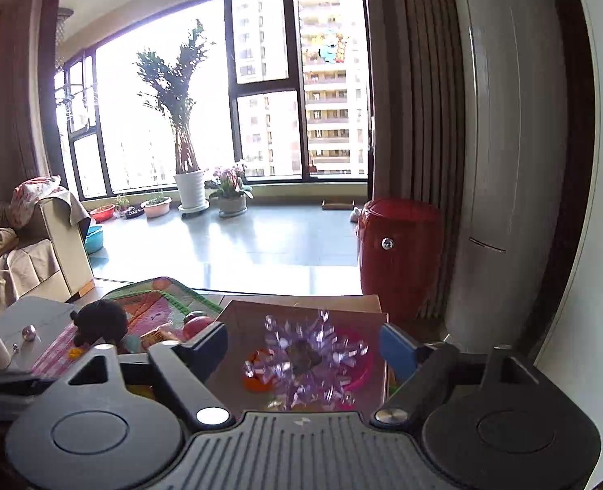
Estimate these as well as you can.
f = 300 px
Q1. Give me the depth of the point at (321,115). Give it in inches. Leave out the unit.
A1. 106.6

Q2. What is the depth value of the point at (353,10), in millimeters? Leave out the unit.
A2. 2209

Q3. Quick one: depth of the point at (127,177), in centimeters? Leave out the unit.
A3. 333.0

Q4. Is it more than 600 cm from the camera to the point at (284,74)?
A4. No

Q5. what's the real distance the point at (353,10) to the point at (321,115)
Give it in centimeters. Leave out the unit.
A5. 115.0

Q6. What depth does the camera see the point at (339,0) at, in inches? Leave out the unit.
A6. 86.2

